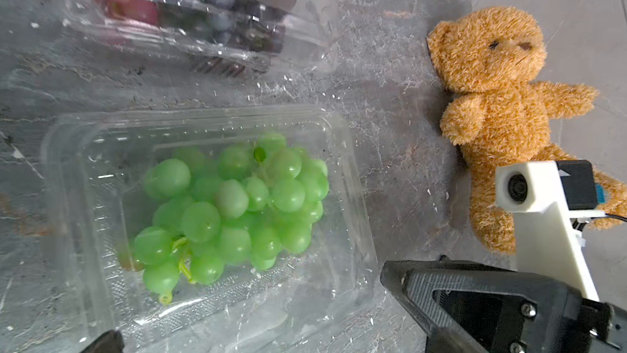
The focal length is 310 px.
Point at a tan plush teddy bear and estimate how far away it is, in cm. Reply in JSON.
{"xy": [489, 53], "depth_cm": 39.5}
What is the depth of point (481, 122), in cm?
38.8
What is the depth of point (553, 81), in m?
0.53
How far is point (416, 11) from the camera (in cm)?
44.0
